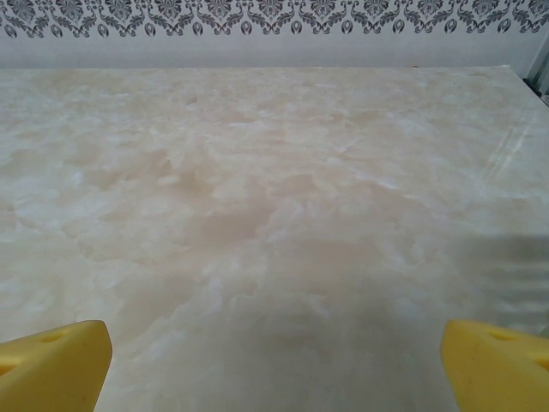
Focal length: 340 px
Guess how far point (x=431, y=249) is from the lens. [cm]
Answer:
22.1 centimeters
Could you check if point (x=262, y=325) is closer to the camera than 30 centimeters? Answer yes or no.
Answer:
Yes
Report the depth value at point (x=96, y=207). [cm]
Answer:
25.8 centimeters
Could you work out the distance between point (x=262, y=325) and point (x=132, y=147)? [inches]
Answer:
8.4 inches
